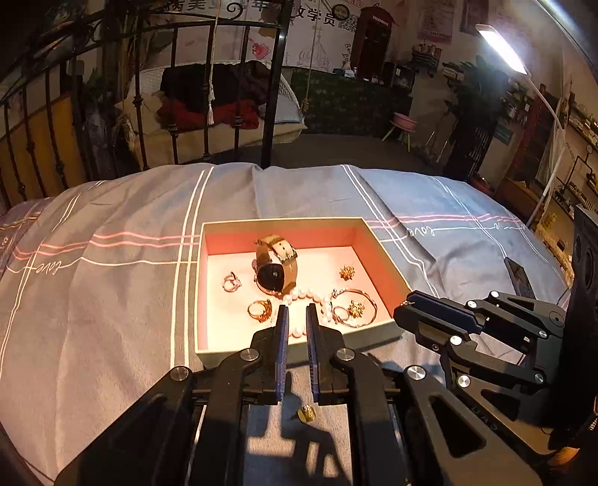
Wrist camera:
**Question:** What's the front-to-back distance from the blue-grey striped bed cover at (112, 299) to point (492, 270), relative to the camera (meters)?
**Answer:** 0.121 meters behind.

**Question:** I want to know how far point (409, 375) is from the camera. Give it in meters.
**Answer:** I'd say 0.064 meters.

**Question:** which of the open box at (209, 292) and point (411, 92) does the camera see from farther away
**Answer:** My answer is point (411, 92).

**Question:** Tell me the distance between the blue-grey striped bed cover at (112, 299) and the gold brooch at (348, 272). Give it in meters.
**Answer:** About 0.276 meters.

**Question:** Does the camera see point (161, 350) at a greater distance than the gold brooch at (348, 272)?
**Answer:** no

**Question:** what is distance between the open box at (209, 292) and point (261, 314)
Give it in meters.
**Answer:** I'd say 0.062 meters.

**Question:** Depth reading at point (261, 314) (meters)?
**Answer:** Estimated at 0.217 meters.

